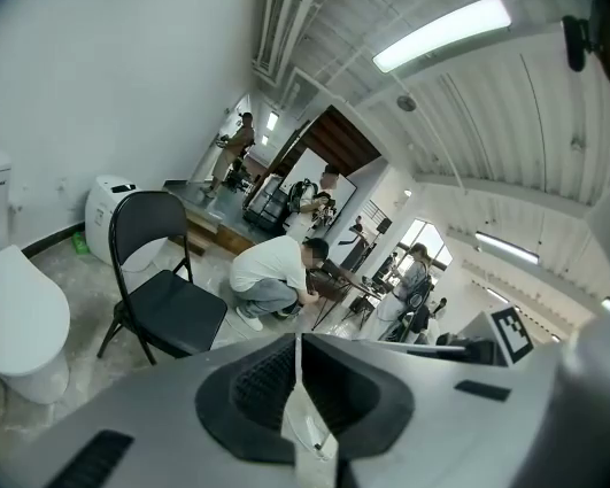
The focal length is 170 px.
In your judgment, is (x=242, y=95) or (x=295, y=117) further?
(x=295, y=117)

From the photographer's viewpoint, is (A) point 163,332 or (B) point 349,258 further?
(B) point 349,258

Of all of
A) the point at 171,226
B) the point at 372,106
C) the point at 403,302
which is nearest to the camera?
the point at 171,226

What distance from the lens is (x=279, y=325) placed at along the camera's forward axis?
165.4 centimetres

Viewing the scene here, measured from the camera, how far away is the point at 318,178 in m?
2.991

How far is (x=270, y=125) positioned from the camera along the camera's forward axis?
4.246 metres

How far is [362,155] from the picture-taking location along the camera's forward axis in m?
3.162

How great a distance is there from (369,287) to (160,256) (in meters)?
2.321

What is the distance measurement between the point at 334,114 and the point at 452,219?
3390 mm

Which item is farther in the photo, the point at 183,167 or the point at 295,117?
the point at 295,117

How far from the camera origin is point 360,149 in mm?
3061

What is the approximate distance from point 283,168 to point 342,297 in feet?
10.439

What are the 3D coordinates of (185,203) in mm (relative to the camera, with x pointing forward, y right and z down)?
(2126, -1680, -577)

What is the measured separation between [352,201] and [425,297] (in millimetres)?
2141

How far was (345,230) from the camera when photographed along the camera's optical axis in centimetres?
312.9

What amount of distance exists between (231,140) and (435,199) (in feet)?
14.250

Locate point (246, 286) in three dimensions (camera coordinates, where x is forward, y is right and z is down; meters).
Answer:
(1.303, -0.461, 0.336)

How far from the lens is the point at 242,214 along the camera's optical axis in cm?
348.4

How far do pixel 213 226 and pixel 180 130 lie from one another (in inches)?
51.28

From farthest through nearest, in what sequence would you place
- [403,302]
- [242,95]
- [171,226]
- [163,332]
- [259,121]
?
1. [259,121]
2. [242,95]
3. [403,302]
4. [171,226]
5. [163,332]

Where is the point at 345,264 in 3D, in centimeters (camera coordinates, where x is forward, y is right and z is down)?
(355.1, 83.8, 43.0)

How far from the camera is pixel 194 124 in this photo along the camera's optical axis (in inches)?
71.71

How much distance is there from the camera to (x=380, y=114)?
2.117 metres
